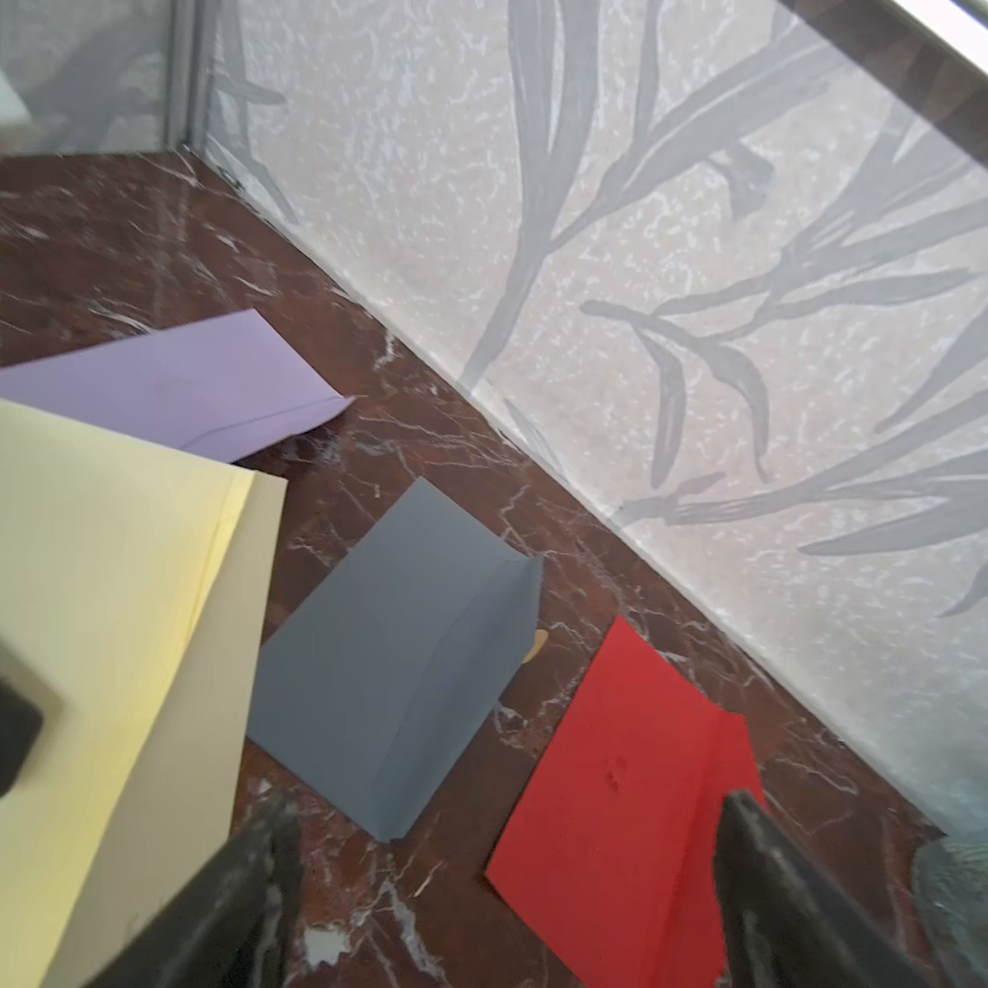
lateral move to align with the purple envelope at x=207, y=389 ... Left: 8.6 in.
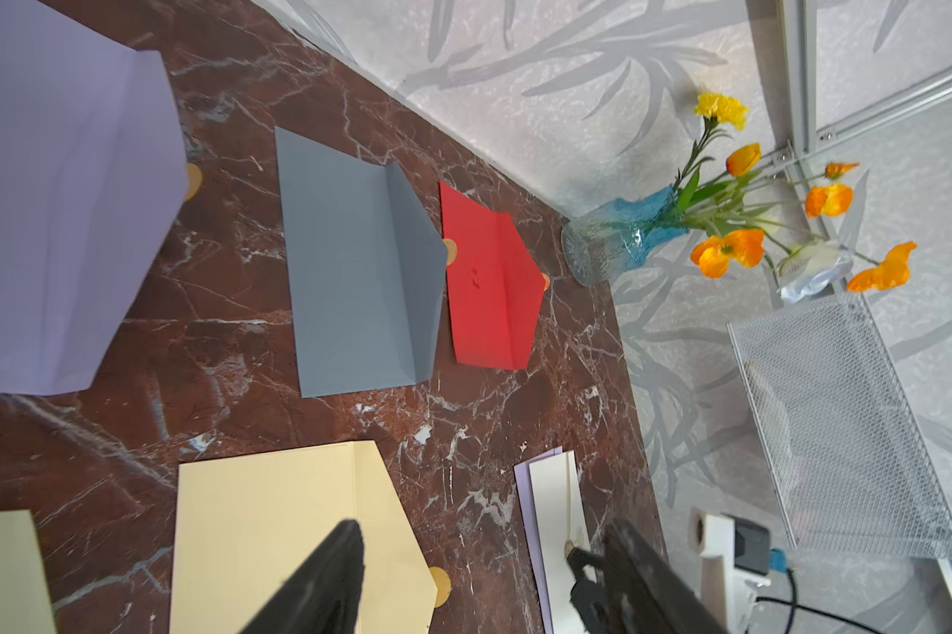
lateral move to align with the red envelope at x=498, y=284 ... Right: 0.8 in.
